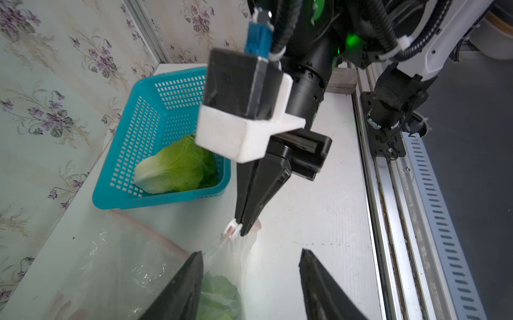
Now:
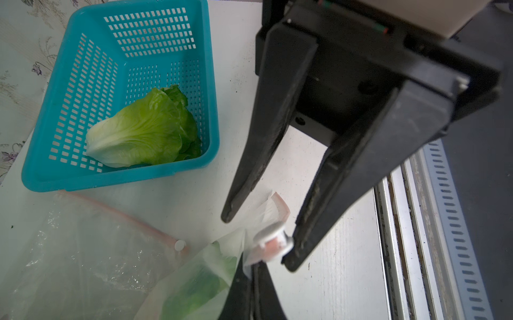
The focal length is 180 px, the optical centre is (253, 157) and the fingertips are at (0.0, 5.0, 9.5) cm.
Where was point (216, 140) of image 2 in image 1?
[228, 173]
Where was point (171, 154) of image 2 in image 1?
[194, 183]
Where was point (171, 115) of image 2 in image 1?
[196, 154]
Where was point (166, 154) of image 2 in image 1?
[190, 184]
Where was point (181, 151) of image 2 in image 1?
[202, 181]
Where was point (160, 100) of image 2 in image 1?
[190, 143]
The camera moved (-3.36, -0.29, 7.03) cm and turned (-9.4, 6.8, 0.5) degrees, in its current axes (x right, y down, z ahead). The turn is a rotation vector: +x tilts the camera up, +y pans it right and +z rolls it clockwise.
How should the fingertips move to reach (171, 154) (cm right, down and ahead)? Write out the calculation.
Same point in image 1: (194, 183)
Lens distortion: small
Corrected for the turn = (194, 183) rotated by (9.4, -6.8, -0.5) degrees = (170, 154)
Shift in x = 170 - 171 = -1 px, too small to triangulate
Depth by eye ≈ 27.8 cm
Right of the camera = (x - centre x) * depth / focal length = (171 - 253) * 27.8 / 180 = -12.7 cm
Down from the camera = (y - centre y) * depth / focal length = (154 - 157) * 27.8 / 180 = -0.5 cm
From the fingertips = (right, down, depth) - fingertips = (-12.7, -0.5, 27.8) - (0.0, 5.0, 9.5) = (-12.7, -5.5, 18.3) cm
Is that point where the fingertips would close? no
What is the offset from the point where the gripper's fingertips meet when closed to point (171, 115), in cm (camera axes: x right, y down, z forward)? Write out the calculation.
Same point in image 1: (196, 154)
Lens distortion: small
Corrected for the turn = (196, 154) rotated by (9.4, -6.8, -0.5) degrees = (170, 124)
Shift in y = 124 - 115 = 9 px, too small to triangulate
Depth by eye ≈ 27.4 cm
Right of the camera ≈ -12.5 cm
Down from the camera ≈ -6.0 cm
From the fingertips = (right, down, depth) - fingertips = (-12.5, -6.0, 27.4) - (0.0, 5.0, 9.5) = (-12.5, -11.0, 17.9) cm
Is that point where the fingertips would close? no
